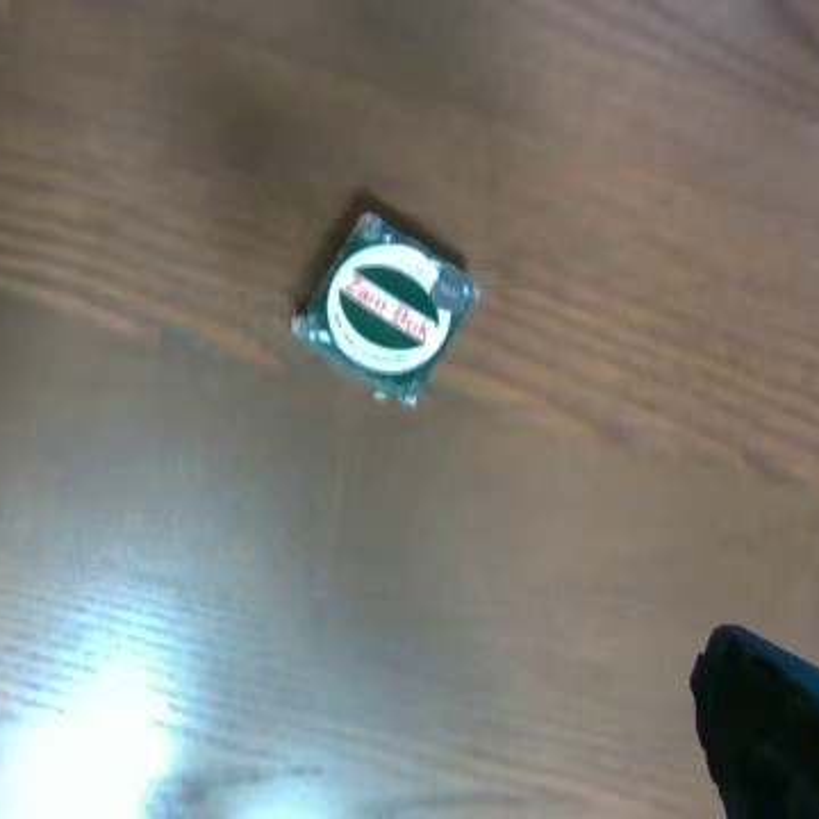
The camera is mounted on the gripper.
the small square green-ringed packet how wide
~6.1 centimeters
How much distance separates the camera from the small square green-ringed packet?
~32.6 centimeters
